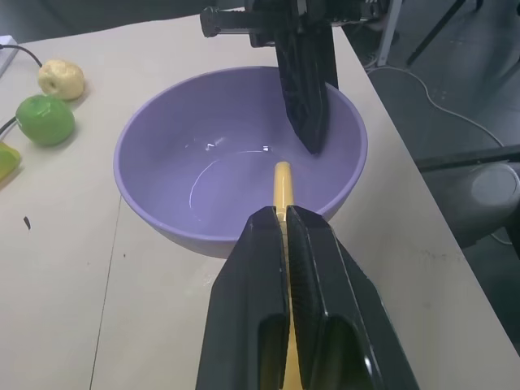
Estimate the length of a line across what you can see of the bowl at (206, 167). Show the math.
Physical size: about 12.7 cm
Endpoints: (124, 198), (357, 113)
Size in the image = sqrt((357 - 124)^2 + (198 - 113)^2) = 248 px
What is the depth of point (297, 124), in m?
0.205
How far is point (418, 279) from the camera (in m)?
0.308
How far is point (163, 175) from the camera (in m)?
0.196
